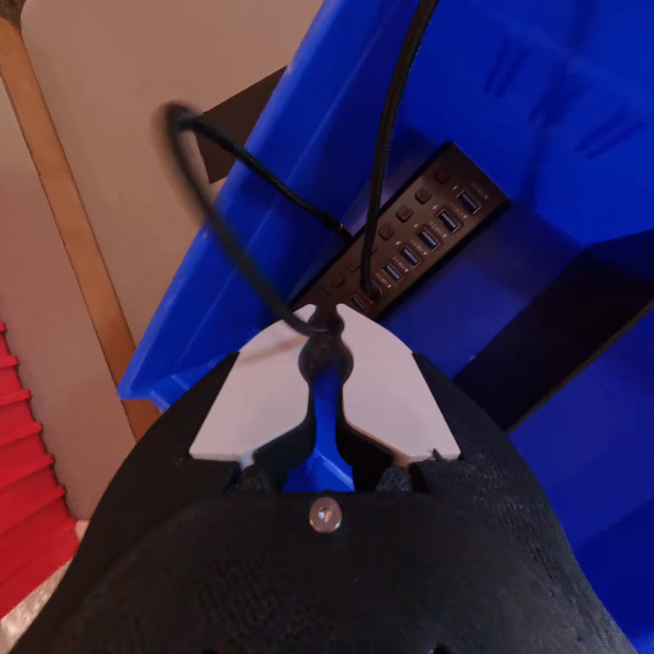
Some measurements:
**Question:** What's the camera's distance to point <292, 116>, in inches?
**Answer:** approx. 3.9 in

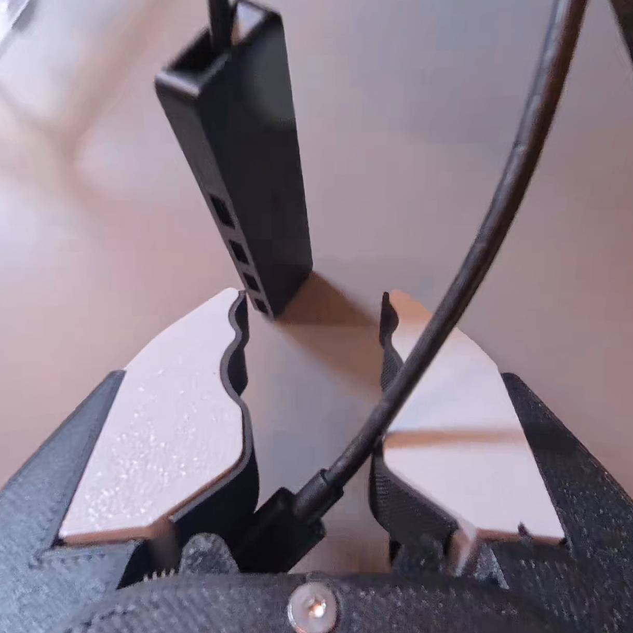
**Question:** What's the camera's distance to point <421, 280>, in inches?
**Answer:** approx. 7.5 in

